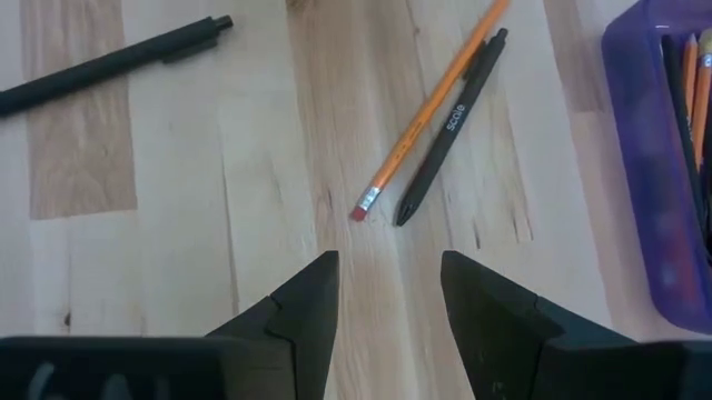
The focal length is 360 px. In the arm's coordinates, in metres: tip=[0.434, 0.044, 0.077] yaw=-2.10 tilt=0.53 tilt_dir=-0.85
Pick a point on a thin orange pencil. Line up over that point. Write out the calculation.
Thin orange pencil: at (691, 46)
Spot straight below the gripper: (346, 259)
Gap right in the picture ≈ 0.248 m
Gap up in the picture ≈ 0.151 m
Picture right, in the arm's axes = (cos(yaw), sin(yaw)) = (cos(-2.10), sin(-2.10)) = (-0.505, -0.863)
Picture up, in the arm's axes = (-sin(yaw), cos(yaw)) = (0.863, -0.505)
Move = gap right × picture right + gap up × picture up = 0.248 × (-0.505, -0.863) + 0.151 × (0.863, -0.505) = (0.005, -0.290) m
New position = tip + move = (0.434, 0.044) + (0.005, -0.290) = (0.439, -0.246) m
Length of the move = √(0.005² + (-0.290)²) = 0.290 m
Already lined up (within 0.02 m)? 0.290 ≥ 0.02, so no
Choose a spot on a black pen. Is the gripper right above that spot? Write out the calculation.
Black pen: at (483, 65)
Spot straight below the gripper: (346, 259)
Gap right in the picture ≈ 0.084 m
Gap up in the picture ≈ 0.118 m
Picture right, in the arm's axes = (cos(yaw), sin(yaw)) = (cos(-2.10), sin(-2.10)) = (-0.505, -0.863)
Picture up, in the arm's axes = (-sin(yaw), cos(yaw)) = (0.863, -0.505)
Move = gap right × picture right + gap up × picture up = 0.084 × (-0.505, -0.863) + 0.118 × (0.863, -0.505) = (0.059, -0.132) m
New position = tip + move = (0.434, 0.044) + (0.059, -0.132) = (0.493, -0.088) m
Length of the move = √(0.059² + (-0.132)²) = 0.145 m
Lined up (within 0.02 m)? 0.145 ≥ 0.02, so no
